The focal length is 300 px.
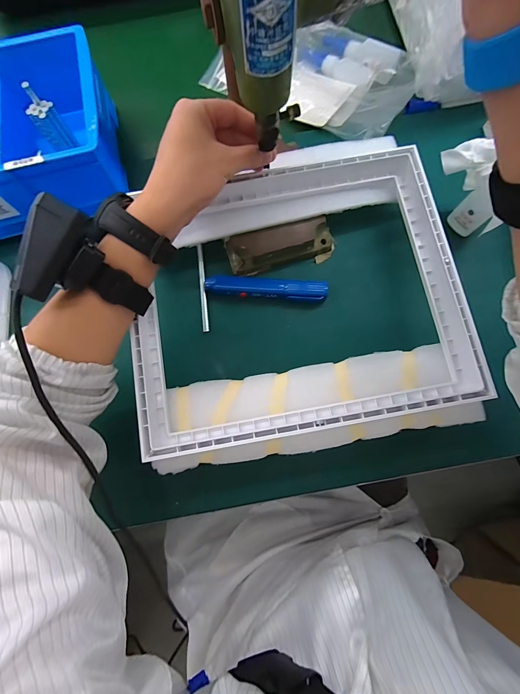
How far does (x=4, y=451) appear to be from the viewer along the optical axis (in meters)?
0.213

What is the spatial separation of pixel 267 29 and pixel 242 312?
0.768 feet

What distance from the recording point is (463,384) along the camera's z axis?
0.289 meters

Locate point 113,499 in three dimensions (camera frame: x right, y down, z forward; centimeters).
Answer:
(-13.4, 13.9, 27.4)

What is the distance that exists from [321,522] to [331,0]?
1.799 feet

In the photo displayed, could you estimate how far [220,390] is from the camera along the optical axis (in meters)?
0.307

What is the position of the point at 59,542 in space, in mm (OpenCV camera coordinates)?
(-126, 122, 188)

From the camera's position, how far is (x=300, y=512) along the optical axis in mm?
452

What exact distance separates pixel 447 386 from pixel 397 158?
9.78 inches

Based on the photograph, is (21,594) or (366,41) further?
(366,41)

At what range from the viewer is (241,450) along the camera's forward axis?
298mm

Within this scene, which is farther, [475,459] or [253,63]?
[475,459]

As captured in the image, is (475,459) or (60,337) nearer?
(60,337)

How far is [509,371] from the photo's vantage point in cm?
24.8

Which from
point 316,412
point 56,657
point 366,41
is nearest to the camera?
point 56,657

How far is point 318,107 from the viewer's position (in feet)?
1.280

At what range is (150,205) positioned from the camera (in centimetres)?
23.5

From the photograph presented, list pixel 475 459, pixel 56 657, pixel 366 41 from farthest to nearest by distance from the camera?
pixel 366 41 → pixel 475 459 → pixel 56 657

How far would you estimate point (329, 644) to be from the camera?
23.8 cm

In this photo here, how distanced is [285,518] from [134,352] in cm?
34.3

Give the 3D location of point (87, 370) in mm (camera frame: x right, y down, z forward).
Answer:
(-139, 19, 241)

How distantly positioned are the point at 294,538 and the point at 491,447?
0.286m

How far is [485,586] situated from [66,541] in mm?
1056
